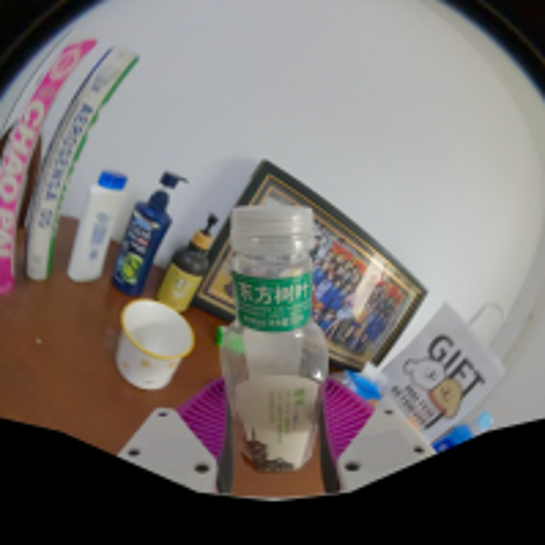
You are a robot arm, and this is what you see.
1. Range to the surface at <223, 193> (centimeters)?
51.4
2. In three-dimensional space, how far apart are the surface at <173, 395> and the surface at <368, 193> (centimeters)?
60.2
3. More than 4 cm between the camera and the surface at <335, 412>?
Yes
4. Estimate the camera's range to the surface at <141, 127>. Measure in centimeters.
41.9
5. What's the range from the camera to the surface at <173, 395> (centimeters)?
28.5
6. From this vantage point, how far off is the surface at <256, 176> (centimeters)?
45.0
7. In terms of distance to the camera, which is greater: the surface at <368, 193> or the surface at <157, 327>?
surface at <368, 193>
